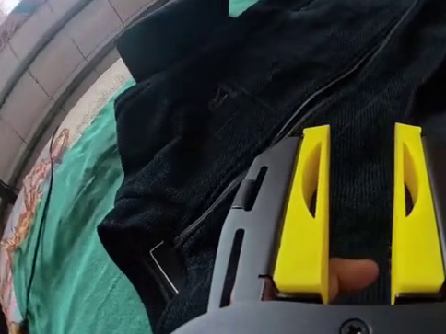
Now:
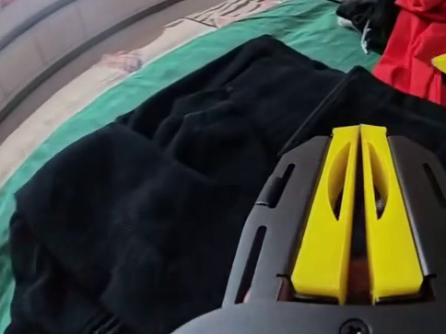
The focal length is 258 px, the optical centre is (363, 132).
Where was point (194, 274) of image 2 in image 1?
[345, 106]
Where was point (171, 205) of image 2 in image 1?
[313, 62]
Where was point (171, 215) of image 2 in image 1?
[314, 69]
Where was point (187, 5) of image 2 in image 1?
out of view
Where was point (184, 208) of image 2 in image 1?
[326, 63]
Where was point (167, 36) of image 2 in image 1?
out of view
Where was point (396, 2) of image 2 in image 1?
out of view
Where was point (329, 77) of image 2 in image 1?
out of view
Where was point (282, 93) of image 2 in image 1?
out of view
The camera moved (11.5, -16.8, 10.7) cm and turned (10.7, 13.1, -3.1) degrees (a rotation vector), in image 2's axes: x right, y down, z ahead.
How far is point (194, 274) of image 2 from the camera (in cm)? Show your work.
Match in image 1: (345, 106)
Lens distortion: too large to triangulate
Depth ~ 28.2 cm
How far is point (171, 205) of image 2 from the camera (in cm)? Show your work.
Match in image 1: (313, 62)
Lens distortion: too large to triangulate
Depth ~ 33.8 cm
